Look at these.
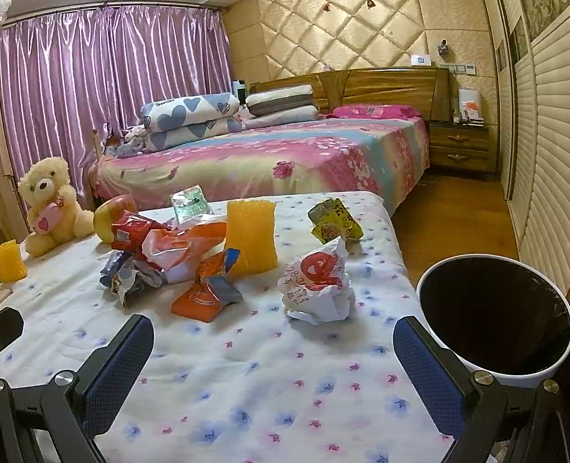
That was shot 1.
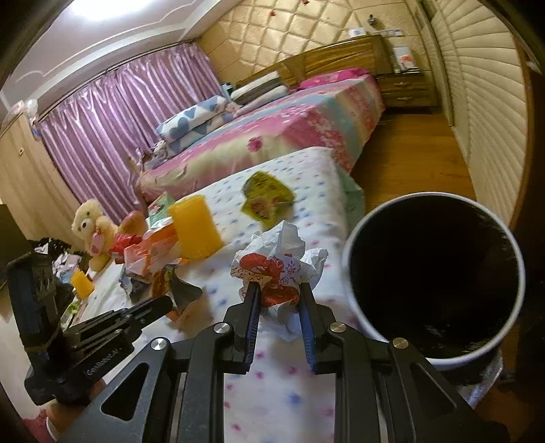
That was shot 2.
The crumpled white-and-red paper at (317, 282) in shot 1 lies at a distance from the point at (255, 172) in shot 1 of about 27 in.
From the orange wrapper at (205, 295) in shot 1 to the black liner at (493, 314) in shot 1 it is 14 in.
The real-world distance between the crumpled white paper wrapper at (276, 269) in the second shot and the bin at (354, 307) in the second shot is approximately 3 in.
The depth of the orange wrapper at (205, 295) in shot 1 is 10 in.
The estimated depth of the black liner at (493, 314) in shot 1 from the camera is 12 in.
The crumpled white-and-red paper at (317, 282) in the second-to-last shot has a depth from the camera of 9 in.
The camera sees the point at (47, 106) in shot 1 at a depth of 62 in.
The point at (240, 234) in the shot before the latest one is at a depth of 12 in.
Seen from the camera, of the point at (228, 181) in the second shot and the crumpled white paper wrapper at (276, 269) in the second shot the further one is the point at (228, 181) in the second shot.
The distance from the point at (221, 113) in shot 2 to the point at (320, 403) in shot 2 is 82 in.
